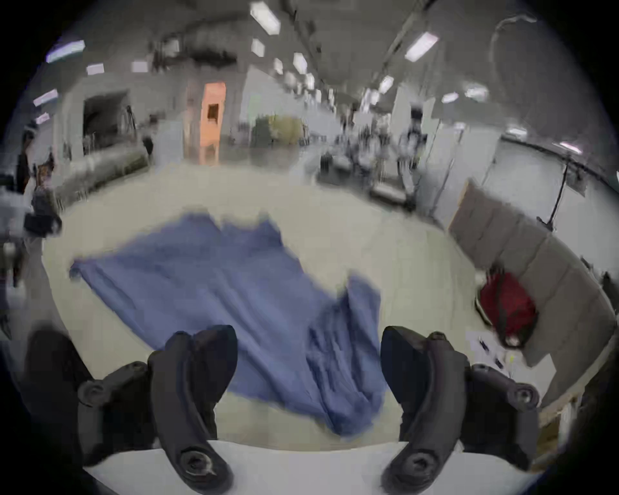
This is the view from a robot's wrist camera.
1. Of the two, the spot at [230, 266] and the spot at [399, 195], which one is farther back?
That's the spot at [399, 195].
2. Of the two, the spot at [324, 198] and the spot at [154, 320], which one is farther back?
That's the spot at [324, 198].
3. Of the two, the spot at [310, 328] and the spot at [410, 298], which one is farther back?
That's the spot at [410, 298].
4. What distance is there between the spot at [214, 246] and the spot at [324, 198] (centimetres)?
Straight line: 71.2cm.
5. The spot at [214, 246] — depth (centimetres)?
I'd estimate 44.9cm.
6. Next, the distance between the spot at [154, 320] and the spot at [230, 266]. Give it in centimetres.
About 21.1cm apart.
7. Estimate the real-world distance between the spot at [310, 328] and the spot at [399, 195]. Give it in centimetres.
Close to 249.1cm.
